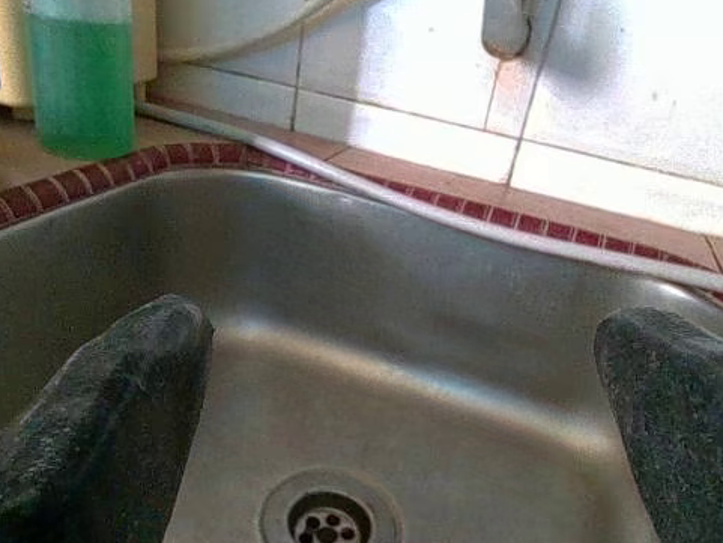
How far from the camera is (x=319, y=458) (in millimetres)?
406

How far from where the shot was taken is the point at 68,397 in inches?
2.57

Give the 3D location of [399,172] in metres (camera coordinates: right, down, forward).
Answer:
(0.029, -0.077, 0.470)

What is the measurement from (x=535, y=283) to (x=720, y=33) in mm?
206

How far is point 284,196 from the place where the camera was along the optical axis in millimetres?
448

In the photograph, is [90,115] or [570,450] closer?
[90,115]

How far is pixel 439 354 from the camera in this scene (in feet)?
1.494

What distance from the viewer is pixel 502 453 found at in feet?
1.399

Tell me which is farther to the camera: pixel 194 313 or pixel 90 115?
pixel 90 115

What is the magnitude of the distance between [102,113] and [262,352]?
20.8cm

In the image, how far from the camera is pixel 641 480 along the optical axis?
87 mm

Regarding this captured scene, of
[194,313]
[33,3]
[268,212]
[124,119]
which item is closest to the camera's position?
[194,313]

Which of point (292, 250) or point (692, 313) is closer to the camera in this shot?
point (692, 313)

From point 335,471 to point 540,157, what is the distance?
280 mm

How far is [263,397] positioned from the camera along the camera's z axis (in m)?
0.445

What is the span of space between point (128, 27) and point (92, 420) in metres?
0.370

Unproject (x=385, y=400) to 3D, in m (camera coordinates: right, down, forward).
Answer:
(0.018, 0.099, 0.459)

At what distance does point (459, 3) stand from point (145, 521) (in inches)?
17.81

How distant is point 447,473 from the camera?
0.408 metres

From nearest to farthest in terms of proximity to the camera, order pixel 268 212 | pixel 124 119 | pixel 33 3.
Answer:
pixel 33 3 → pixel 124 119 → pixel 268 212

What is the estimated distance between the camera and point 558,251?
39.2 centimetres

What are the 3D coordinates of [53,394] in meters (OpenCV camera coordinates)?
(-0.034, 0.014, 0.066)

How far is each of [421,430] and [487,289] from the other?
114 mm
